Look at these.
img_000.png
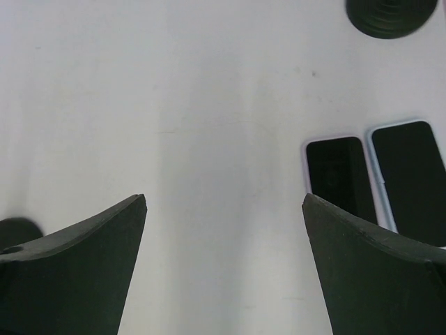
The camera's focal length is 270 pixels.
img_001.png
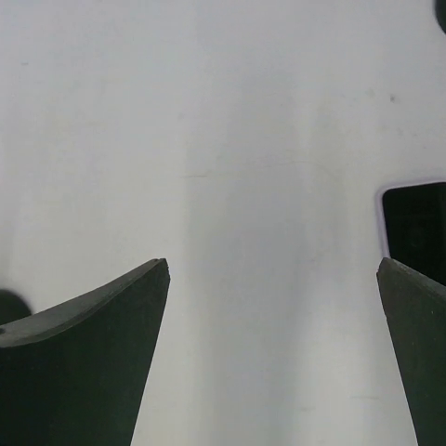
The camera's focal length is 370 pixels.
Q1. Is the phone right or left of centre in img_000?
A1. right

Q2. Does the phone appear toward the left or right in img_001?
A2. right

